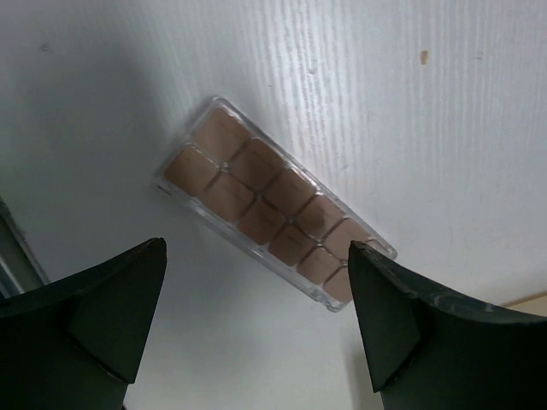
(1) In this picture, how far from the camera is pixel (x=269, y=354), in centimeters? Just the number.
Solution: 21.5
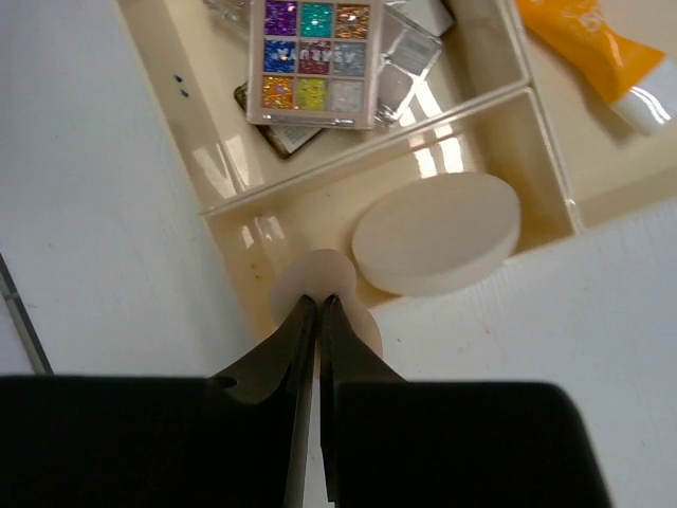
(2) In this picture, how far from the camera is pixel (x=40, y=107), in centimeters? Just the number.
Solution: 27.1
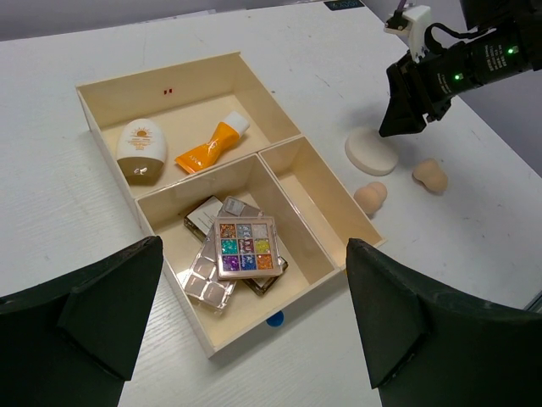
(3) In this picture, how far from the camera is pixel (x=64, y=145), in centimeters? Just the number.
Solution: 42.2
